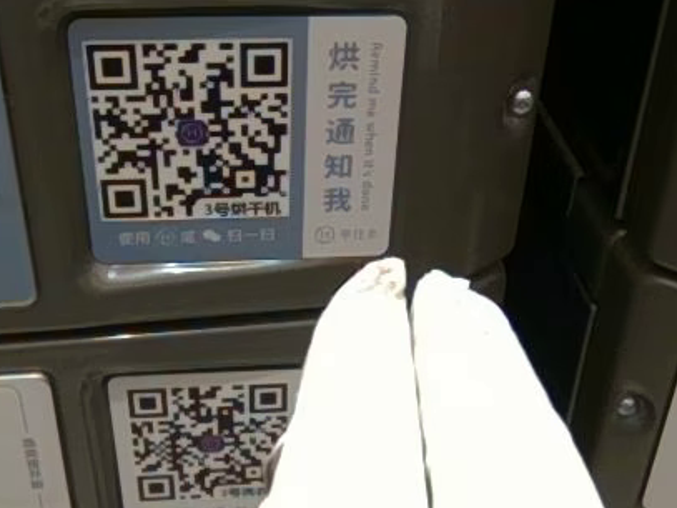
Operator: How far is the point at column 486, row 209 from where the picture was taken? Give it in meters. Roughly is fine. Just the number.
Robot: 0.39
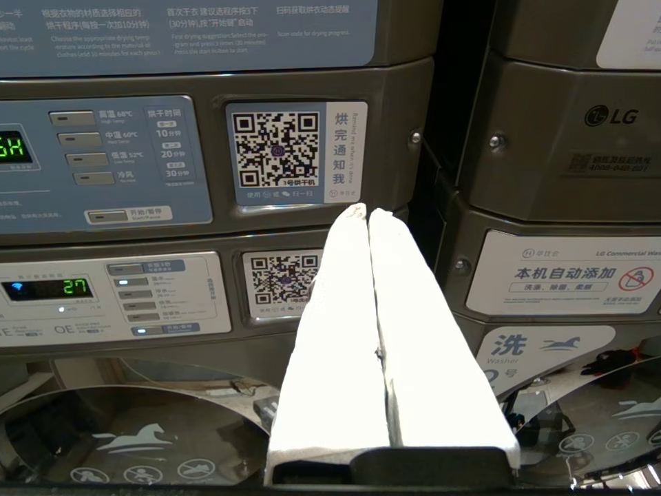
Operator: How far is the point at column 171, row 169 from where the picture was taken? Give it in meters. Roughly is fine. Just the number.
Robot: 0.33
